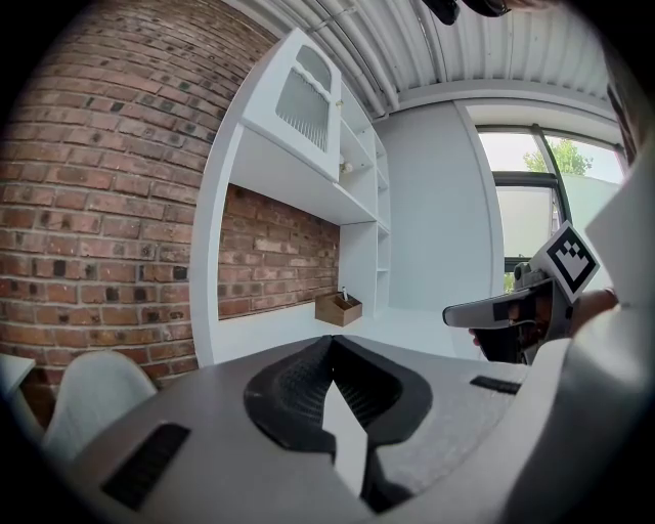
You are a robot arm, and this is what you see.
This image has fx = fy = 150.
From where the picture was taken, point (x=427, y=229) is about 112.8 cm away.
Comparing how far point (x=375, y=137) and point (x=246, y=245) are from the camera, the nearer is point (x=246, y=245).
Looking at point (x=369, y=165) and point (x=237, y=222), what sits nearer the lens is point (x=237, y=222).
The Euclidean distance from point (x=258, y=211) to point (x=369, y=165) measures 65.2 cm.
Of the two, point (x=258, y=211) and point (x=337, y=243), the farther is point (x=337, y=243).
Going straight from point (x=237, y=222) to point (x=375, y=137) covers 103.9 cm.
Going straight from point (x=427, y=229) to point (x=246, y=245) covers 127.3 cm.
